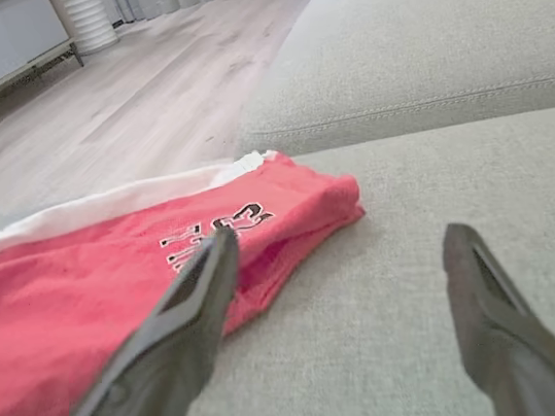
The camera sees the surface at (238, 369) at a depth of 217 mm.
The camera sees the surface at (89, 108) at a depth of 2190 mm.
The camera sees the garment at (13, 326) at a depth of 257 mm.
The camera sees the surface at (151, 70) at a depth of 2440 mm.
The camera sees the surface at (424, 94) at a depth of 502 mm.
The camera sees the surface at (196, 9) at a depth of 3525 mm.
